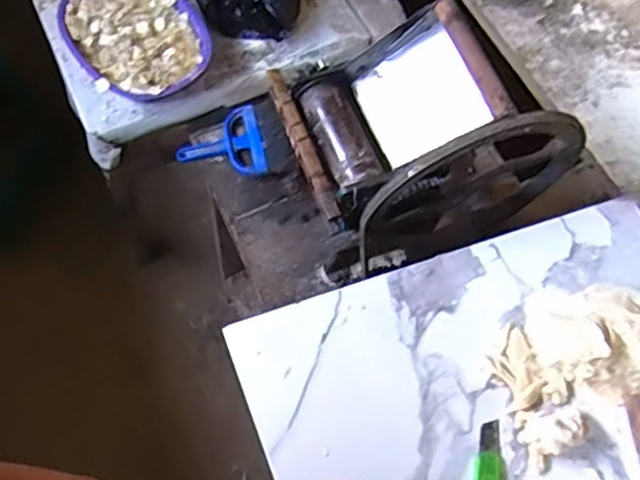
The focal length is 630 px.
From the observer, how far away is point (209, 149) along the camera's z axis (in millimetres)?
1034

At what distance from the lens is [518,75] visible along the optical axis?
1157mm

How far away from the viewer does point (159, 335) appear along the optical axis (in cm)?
154.8

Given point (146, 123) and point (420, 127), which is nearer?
point (420, 127)

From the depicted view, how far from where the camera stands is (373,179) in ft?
2.443

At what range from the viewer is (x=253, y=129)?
1.041 metres

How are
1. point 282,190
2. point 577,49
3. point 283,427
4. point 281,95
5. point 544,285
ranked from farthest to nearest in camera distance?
point 577,49, point 282,190, point 281,95, point 544,285, point 283,427

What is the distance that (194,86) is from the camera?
1120mm

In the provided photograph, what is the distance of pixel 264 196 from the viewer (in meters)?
1.005

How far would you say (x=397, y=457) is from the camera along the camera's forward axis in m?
0.629

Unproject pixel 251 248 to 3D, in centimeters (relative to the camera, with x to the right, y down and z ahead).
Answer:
(-11.0, 1.3, 96.8)

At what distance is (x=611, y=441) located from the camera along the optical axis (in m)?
0.656

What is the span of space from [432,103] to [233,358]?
0.435 m

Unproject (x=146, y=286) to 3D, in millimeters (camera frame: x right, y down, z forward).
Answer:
(-449, 120, 1561)

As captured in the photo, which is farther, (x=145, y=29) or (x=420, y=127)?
(x=145, y=29)

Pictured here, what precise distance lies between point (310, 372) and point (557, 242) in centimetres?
32.1

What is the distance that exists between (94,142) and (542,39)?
2.635 feet

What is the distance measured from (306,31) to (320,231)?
42.4 centimetres

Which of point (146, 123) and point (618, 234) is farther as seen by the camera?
point (146, 123)

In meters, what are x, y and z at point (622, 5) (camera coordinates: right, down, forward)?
(0.524, -0.414, 1.240)

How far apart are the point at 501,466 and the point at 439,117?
1.468ft

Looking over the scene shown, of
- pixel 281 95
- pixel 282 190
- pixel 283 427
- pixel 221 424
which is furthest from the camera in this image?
pixel 221 424

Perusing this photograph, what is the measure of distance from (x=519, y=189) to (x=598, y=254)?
14.0 cm
